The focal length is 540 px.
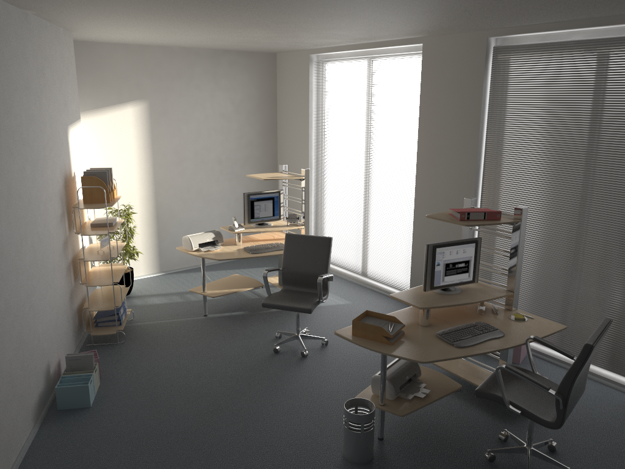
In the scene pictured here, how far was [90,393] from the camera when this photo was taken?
167 inches

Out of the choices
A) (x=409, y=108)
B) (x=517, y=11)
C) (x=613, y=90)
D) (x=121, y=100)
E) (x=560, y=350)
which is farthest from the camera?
(x=121, y=100)

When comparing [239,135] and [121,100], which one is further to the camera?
[239,135]

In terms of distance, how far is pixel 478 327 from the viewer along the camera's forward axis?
3.92 m

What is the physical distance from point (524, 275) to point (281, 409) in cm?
267

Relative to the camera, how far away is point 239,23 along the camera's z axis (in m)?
4.72

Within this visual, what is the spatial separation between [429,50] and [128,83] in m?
3.66

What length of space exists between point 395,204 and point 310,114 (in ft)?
6.30

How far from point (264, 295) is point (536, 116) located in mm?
3652

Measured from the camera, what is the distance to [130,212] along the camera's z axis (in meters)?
6.56

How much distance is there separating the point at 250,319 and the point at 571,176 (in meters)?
3.50

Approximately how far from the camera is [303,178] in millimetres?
6320

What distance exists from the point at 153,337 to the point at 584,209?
167 inches

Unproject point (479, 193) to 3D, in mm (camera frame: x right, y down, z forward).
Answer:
(1698, -419, 5506)

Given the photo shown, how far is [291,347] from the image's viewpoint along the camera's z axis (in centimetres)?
530

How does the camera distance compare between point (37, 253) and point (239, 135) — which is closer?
point (37, 253)

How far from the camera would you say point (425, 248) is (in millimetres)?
4082

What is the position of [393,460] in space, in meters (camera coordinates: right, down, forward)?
(0.55, 1.52, 3.65)

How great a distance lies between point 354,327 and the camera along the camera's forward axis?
3.82 meters

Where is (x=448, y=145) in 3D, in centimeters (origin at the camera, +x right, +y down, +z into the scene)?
(142, -93, 563)

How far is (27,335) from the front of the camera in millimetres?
3902

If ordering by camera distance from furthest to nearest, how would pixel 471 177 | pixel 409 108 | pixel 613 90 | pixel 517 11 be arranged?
pixel 409 108 > pixel 471 177 > pixel 613 90 > pixel 517 11

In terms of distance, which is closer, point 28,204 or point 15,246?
point 15,246
